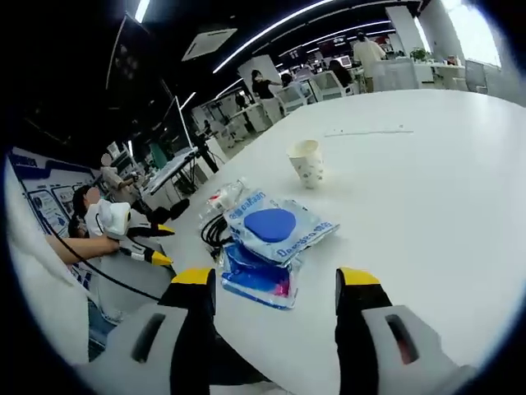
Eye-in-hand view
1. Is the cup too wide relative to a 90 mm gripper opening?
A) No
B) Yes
A) No
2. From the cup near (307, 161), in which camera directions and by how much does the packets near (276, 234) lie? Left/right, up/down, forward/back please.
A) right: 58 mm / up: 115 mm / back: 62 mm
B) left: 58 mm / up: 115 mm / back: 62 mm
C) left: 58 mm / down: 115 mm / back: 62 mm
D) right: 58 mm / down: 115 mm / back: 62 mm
C) left: 58 mm / down: 115 mm / back: 62 mm
